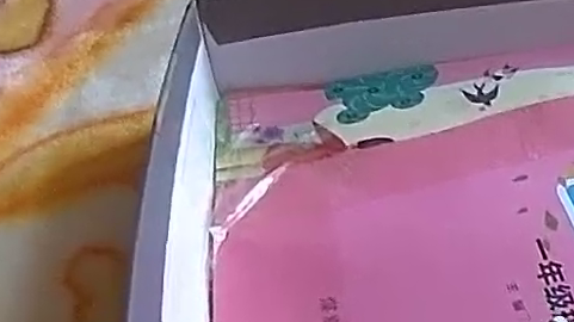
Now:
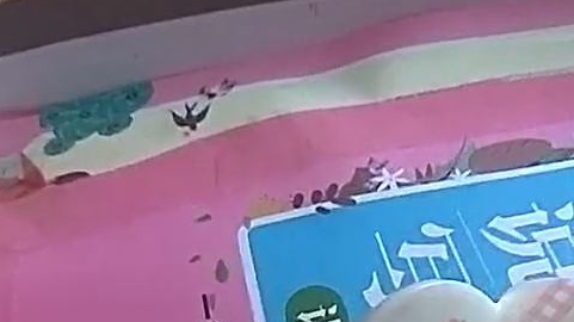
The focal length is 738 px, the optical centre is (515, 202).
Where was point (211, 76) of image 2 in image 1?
[492, 62]
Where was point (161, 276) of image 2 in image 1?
[490, 225]
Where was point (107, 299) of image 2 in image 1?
[439, 245]
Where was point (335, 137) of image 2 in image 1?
out of view
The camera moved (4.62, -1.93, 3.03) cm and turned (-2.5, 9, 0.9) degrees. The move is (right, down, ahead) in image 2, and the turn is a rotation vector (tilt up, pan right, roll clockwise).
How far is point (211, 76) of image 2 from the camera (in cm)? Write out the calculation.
Same point in image 1: (492, 62)
Lens distortion: too large to triangulate
Depth by eye: about 20.9 cm
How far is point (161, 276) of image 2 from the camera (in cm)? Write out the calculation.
Same point in image 1: (490, 225)
Lens distortion: too large to triangulate
Depth by eye: about 15.7 cm
